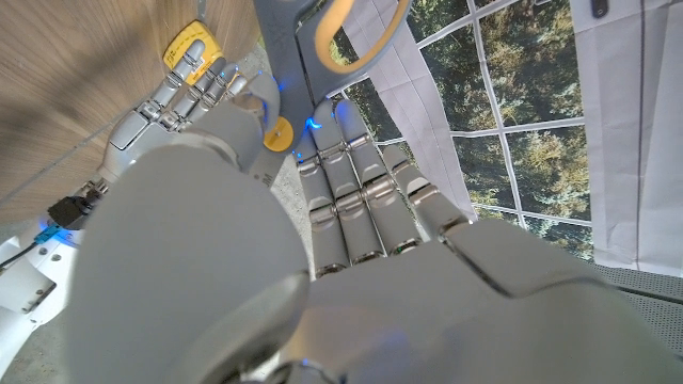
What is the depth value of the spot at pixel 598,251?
47.1 cm.
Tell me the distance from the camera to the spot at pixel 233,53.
70.2 cm.
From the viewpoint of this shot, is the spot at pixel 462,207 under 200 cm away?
Yep.
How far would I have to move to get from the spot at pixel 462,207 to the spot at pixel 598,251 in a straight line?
27.7 cm.
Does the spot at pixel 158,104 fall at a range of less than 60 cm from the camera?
Yep.
